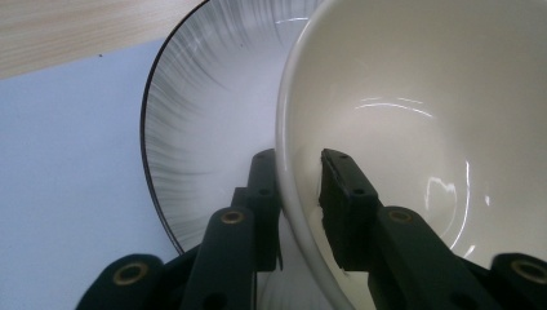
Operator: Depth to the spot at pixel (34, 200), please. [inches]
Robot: around 4.3 in
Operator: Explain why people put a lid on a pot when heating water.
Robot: A lid traps heat and steam, so the water boils sooner.
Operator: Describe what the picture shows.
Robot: A dark gripper straddles the rim of a glossy cream bowl, with a dark-rimmed, streaked plate beneath it on a pale surface.
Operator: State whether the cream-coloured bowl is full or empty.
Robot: It looks empty.
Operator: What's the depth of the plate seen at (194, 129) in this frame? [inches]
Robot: around 4.9 in
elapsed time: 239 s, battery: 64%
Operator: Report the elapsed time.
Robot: 239 seconds
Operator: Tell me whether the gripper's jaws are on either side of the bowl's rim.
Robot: Yes, one jaw is inside the bowl and the other is outside it.
